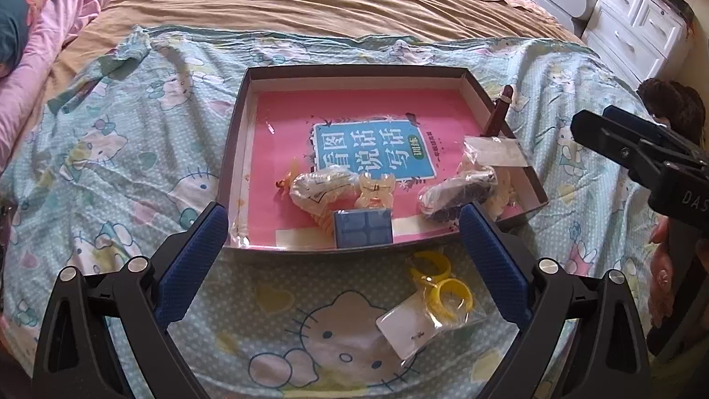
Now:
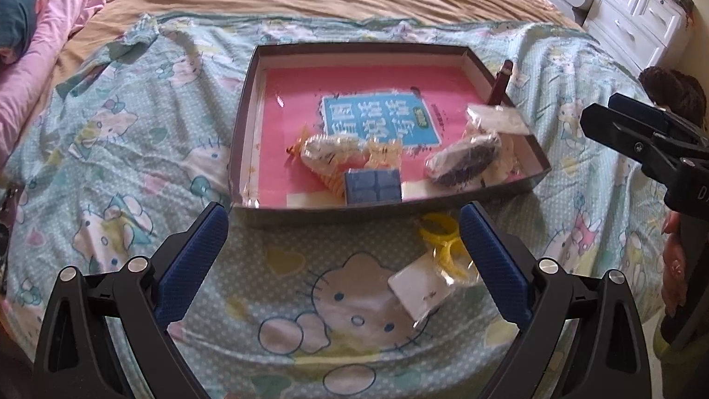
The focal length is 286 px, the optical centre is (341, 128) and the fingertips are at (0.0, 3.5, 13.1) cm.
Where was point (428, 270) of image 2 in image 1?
[417, 310]
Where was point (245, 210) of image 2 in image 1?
[233, 249]
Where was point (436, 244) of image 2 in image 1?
[426, 285]
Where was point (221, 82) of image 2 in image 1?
[211, 106]
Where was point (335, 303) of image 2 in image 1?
[323, 341]
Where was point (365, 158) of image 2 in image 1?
[356, 194]
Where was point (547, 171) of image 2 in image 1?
[544, 205]
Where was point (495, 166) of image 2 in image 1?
[490, 202]
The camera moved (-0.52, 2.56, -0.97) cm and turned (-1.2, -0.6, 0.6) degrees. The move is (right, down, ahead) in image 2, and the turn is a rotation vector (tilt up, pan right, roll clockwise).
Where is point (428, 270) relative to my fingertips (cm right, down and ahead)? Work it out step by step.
In image 1: (417, 310)
Lens distortion: too large to triangulate
Estimated depth ≈ 19.2 cm
Right of the camera ≈ 6.6 cm
Down from the camera ≈ 10.8 cm
Offset = (right, down, depth) − fingertips = (6.6, 10.8, 19.2) − (0.0, 3.5, 13.1) = (6.6, 7.3, 6.1) cm
Between the fingers? no
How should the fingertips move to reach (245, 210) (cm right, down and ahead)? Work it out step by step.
In image 1: (233, 249)
Lens distortion: too large to triangulate
Estimated depth ≈ 19.5 cm
Right of the camera ≈ -7.1 cm
Down from the camera ≈ 6.0 cm
Offset = (right, down, depth) − fingertips = (-7.1, 6.0, 19.5) − (0.0, 3.5, 13.1) = (-7.1, 2.5, 6.4) cm
Between the fingers? no
